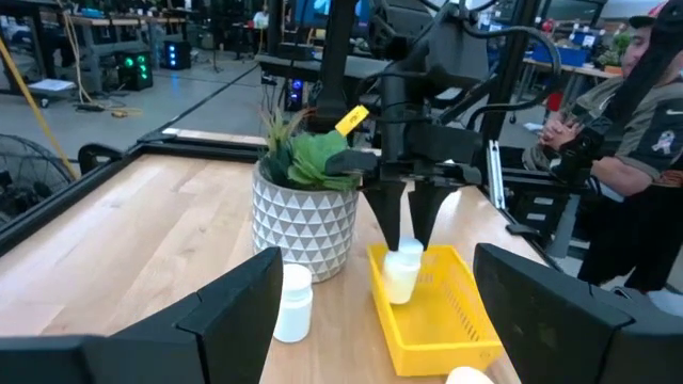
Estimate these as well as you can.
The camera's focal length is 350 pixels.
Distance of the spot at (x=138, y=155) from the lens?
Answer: 27.5 inches.
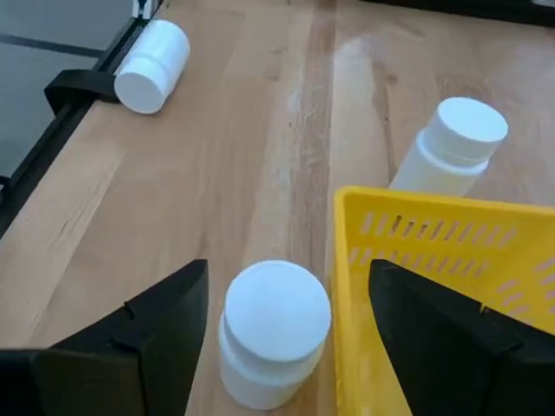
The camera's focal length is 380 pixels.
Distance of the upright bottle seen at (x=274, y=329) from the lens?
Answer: 4.7 inches.
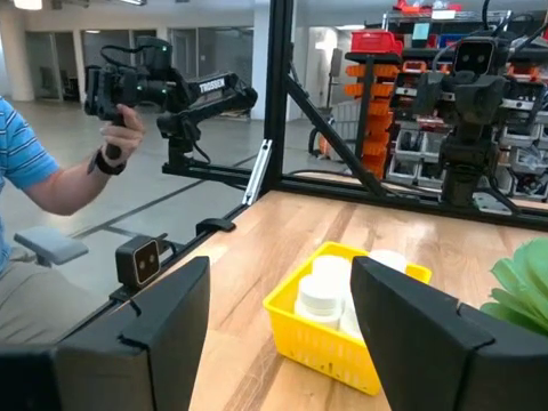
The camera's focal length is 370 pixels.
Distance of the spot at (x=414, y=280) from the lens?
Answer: 3.5 inches.
